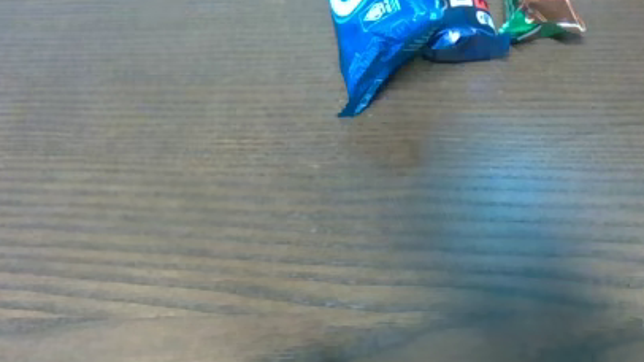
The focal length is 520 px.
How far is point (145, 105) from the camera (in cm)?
23.5
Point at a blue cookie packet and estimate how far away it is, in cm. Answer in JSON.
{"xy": [386, 7], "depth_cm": 19.6}
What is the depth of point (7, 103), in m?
0.240
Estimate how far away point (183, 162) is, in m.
0.220
